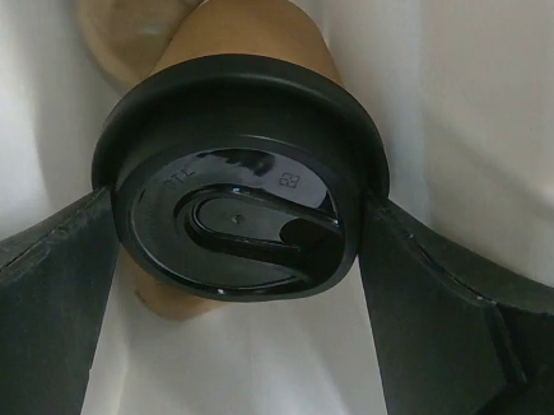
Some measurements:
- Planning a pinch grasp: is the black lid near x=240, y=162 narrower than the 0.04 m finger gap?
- No.
